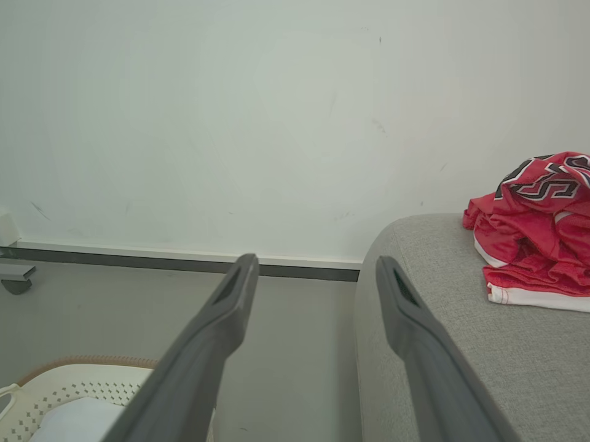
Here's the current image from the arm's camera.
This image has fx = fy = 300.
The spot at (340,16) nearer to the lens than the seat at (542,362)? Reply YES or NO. NO.
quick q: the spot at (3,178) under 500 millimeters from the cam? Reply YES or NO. NO.
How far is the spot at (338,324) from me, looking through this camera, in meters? I'd say 0.709 meters.
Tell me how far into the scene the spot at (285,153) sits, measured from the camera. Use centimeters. I'd say 71.0 centimeters.
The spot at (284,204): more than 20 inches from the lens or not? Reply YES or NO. YES.
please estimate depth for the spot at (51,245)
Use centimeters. Its depth is about 90.1 centimeters.
